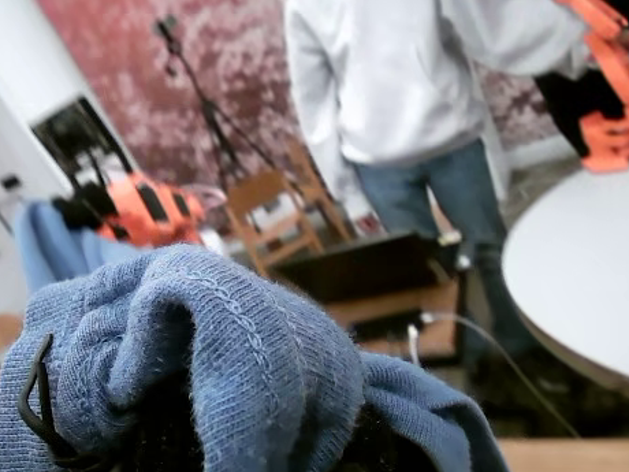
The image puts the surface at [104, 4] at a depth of two hundred twenty-three centimetres.
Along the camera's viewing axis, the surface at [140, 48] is two hundred twenty-eight centimetres out.
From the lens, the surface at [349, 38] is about ninety-seven centimetres away.
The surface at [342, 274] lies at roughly ninety-one centimetres from the camera.
